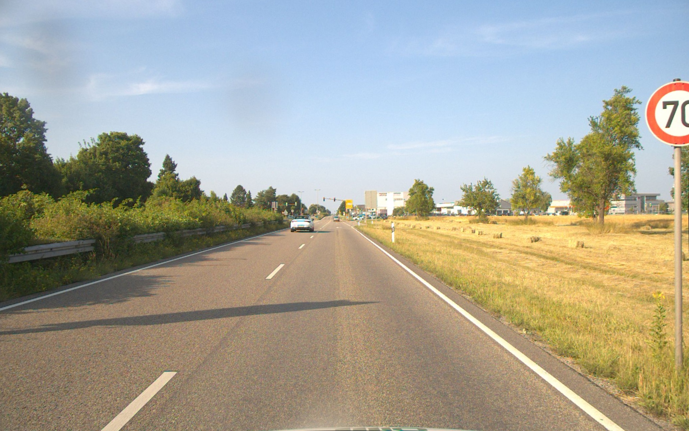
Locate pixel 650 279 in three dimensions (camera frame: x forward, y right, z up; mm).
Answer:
(16934, 8777, -1892)

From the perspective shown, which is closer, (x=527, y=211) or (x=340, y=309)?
(x=340, y=309)

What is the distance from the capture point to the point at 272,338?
7.16m

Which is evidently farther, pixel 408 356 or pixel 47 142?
pixel 47 142

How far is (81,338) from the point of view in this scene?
708 centimetres

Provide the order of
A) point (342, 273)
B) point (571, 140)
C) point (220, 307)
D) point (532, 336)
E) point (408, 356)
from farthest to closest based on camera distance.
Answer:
point (571, 140) → point (342, 273) → point (220, 307) → point (532, 336) → point (408, 356)

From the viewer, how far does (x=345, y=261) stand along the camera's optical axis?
18752 millimetres

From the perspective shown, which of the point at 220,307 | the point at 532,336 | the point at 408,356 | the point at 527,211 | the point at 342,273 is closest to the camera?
the point at 408,356

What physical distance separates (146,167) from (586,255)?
5790 centimetres

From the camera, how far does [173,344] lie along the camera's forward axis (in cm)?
662

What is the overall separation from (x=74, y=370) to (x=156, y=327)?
2168 millimetres

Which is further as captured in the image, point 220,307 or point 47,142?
point 47,142

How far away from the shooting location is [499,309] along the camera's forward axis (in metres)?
9.51

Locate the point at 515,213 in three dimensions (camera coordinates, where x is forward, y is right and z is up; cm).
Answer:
(7277, 2082, -21)

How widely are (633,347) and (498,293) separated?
4.69 meters

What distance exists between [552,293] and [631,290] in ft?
12.1

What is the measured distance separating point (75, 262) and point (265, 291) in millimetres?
5940

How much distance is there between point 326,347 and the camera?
265 inches

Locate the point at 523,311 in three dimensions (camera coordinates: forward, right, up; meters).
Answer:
(9.13, 2.74, -1.49)

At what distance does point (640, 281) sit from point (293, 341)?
12387 millimetres

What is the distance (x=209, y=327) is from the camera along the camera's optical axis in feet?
25.3

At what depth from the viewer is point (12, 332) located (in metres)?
7.36

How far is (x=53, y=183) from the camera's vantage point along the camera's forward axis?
171 feet
